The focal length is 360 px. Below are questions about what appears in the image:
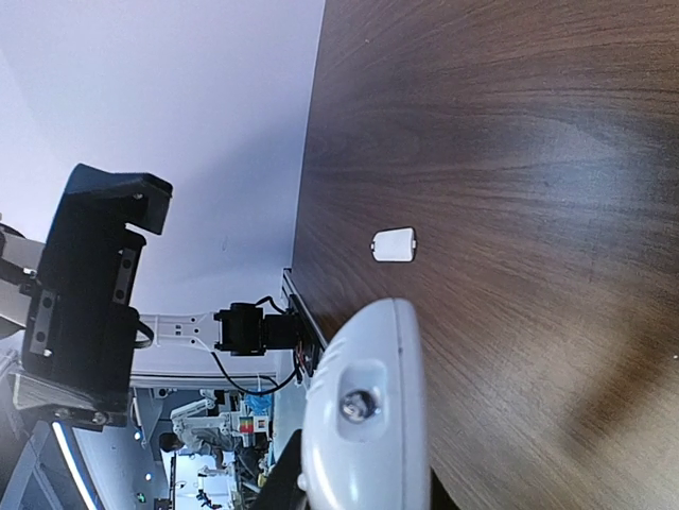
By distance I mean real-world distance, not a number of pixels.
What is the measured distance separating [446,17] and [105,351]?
0.34m

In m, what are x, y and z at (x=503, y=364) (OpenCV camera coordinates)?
(0.093, 0.065, 0.190)

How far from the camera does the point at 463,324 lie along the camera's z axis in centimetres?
22.8

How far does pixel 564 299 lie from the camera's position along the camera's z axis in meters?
0.15

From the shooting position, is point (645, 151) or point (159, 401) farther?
point (159, 401)

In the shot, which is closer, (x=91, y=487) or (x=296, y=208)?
(x=296, y=208)

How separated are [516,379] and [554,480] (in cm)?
6.3

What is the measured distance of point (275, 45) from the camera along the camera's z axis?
660mm

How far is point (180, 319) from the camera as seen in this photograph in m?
0.52

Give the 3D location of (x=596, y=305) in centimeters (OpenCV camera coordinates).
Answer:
(11.5, 2.4, 13.5)

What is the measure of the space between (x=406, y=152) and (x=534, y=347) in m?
0.20

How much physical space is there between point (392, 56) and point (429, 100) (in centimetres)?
10.5

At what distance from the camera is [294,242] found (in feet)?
2.37

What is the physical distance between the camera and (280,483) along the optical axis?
2.63 inches

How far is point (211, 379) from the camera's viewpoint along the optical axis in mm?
803

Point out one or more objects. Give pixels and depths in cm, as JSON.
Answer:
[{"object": "remote control", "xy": [366, 415], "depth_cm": 4.6}, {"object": "bench", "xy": [509, 128], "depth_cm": 19.1}]

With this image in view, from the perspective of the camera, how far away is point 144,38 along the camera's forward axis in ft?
1.87

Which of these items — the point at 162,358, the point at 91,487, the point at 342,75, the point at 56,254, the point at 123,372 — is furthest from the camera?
the point at 91,487
